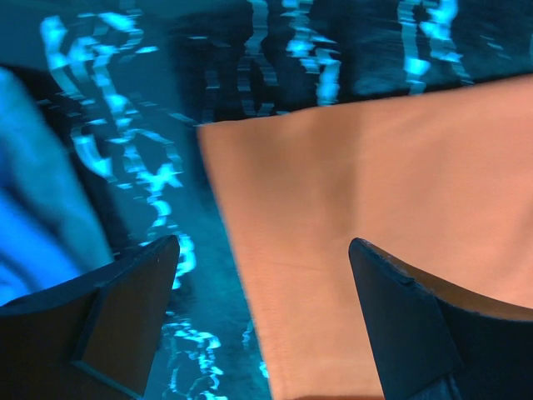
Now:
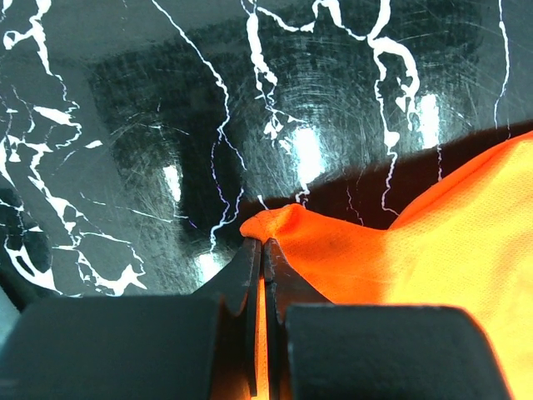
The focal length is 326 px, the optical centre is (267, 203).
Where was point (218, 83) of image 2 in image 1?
out of view
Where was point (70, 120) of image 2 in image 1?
[134, 26]
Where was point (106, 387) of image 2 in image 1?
on the gripper
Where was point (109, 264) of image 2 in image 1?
[153, 159]
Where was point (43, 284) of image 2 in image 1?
[101, 170]
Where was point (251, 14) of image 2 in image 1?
out of view
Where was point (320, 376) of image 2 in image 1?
on the gripper
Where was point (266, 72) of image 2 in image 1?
out of view
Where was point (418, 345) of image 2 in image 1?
on the gripper
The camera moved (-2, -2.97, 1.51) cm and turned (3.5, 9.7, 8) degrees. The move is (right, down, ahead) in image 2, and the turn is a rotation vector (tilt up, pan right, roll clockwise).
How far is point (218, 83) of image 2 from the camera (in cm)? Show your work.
Match in image 1: out of view, so can't triangulate
Depth ≈ 12.7 cm
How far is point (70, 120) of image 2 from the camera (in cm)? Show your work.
Match in image 1: (134, 26)
Lens distortion: small
With the camera's turn undone = (134, 26) rotated by (-3.5, -9.7, -8) degrees = (45, 61)
Disparity in y = 61 - 120 = -59 px
Pixels from centre = 61 - 203 = -142 px
Depth = (focal length * move down - pixels from centre * move ahead) / disparity = (326 * (-2.97) - (-142) * 1.51) / (-59) = (-968.22 - (-214.42)) / (-59) = -753.8 / (-59) = 12.8 cm
